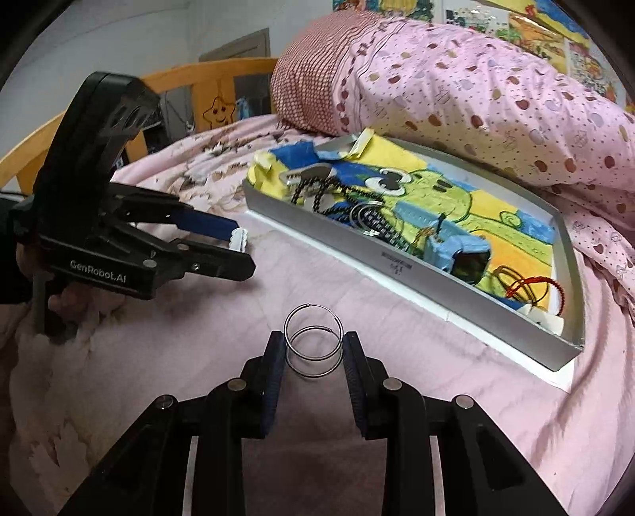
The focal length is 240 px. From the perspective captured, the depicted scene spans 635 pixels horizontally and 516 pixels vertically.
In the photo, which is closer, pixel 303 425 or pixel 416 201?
pixel 303 425

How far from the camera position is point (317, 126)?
0.443 metres

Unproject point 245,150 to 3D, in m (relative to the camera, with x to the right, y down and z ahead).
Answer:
(-0.123, -0.227, 0.387)

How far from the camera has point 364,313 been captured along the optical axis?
155 millimetres

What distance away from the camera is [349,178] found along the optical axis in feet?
0.976

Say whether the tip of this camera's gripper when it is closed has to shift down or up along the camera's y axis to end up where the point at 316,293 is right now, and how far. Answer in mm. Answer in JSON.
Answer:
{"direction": "up", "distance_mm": 25}

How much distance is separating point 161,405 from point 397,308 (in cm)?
14.5

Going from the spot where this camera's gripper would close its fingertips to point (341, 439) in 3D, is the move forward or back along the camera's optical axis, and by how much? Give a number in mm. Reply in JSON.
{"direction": "back", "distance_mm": 28}

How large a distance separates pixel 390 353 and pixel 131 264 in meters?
0.144

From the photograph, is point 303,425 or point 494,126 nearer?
point 303,425

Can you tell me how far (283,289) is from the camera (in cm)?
17.3

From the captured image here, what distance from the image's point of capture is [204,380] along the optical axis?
0.125 m

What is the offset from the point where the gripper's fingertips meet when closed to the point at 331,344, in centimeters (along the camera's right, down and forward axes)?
(1.0, 0.4, 1.2)

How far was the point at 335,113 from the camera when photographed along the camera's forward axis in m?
0.363

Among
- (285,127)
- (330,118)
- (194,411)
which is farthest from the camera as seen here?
(285,127)

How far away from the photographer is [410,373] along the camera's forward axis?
0.123 m

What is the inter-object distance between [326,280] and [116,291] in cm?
13.6

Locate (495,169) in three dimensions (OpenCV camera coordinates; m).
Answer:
(0.253, -0.148, 0.244)

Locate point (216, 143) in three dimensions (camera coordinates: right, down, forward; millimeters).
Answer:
(-204, -283, 432)

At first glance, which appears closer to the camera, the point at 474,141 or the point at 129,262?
the point at 129,262

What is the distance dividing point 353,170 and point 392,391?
0.307 m

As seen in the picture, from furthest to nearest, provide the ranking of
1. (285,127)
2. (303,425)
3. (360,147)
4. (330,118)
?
(285,127) > (330,118) > (360,147) > (303,425)

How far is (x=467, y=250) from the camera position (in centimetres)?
13.8

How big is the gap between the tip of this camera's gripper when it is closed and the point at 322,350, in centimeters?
1.3

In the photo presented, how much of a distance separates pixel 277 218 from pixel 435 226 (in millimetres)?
146

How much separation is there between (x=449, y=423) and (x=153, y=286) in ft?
0.433

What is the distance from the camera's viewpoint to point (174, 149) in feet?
1.192
